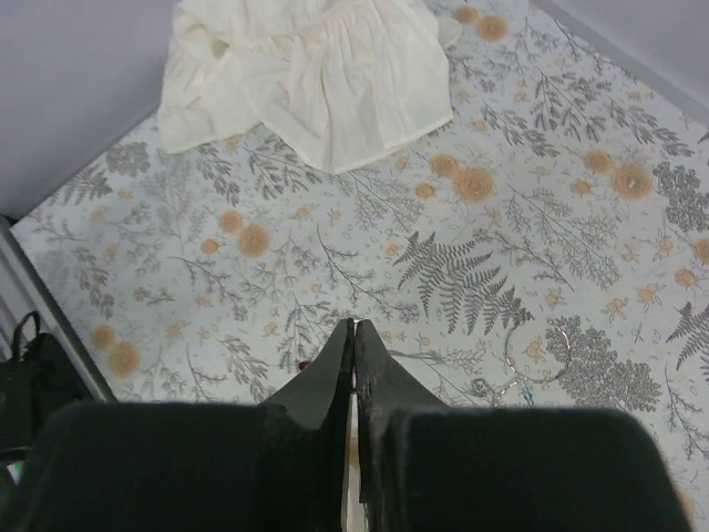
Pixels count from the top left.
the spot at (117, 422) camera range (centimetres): 3
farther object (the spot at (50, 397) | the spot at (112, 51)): spot at (112, 51)
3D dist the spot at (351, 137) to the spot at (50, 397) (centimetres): 43
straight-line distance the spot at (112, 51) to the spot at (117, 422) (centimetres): 65
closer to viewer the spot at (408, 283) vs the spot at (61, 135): spot at (408, 283)
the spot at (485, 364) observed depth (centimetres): 45
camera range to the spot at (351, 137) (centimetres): 52
